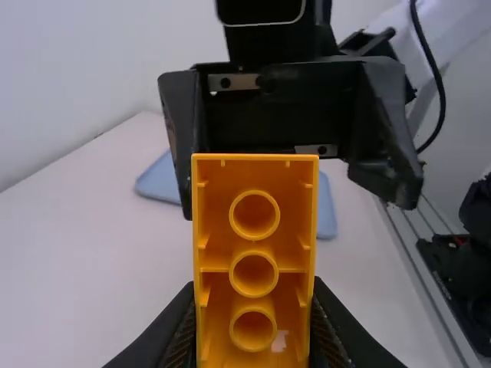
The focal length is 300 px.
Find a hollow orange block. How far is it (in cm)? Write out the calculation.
Pixel: (255, 201)
Edges: (194, 260), (314, 260)
Span in pixels = 314 - 194 = 120 px
Actual span: about 3.2 cm
Depth = focal length * actual span / span in pixels = 300 * 3.2 / 120 = 8.0 cm
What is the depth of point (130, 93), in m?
0.821
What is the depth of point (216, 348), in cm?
8.8
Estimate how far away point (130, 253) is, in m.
0.410
